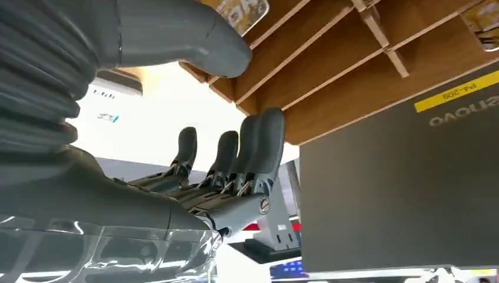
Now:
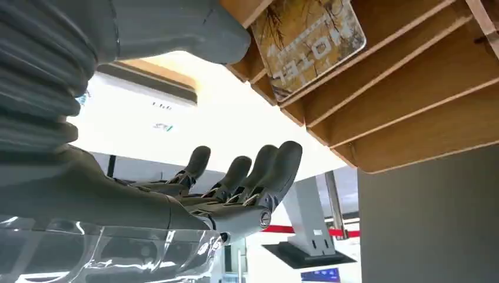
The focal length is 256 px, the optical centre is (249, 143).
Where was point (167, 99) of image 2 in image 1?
[110, 87]
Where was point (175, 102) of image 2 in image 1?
[119, 90]
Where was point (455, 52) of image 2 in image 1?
[351, 29]
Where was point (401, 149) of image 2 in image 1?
[319, 119]
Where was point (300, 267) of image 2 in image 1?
[267, 262]
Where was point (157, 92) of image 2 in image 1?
[98, 79]
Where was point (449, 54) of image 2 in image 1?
[347, 31]
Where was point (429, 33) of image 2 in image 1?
[322, 9]
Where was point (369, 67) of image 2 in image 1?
[282, 42]
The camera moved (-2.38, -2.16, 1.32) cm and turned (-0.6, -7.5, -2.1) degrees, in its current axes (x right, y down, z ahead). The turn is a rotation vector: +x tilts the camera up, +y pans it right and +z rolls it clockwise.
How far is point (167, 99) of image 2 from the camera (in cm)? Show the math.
In image 1: (110, 87)
Lens distortion: small
Without the rotation = (110, 87) rotated by (0.6, 7.5, 2.1) degrees = (152, 83)
Disparity in y = 83 - 99 = -16 px
Pixels from centre = 83 - 143 = -60 px
Depth = (focal length × move down - pixels from centre × move ahead) / disparity = (256 × (-2.16) - (-60) × 1.32) / (-16) = (-552.96 - (-79.2)) / (-16) = -473.76 / (-16) = 29.6 cm
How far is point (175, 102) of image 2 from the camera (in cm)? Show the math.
In image 1: (119, 90)
Lens distortion: small
Without the rotation = (119, 90) rotated by (0.6, 7.5, 2.1) degrees = (160, 86)
Disparity in y = 86 - 102 = -16 px
Pixels from centre = 86 - 143 = -57 px
Depth = (focal length × move down - pixels from centre × move ahead) / disparity = (256 × (-2.16) - (-57) × 1.32) / (-16) = (-552.96 - (-75.24)) / (-16) = -477.72 / (-16) = 29.9 cm
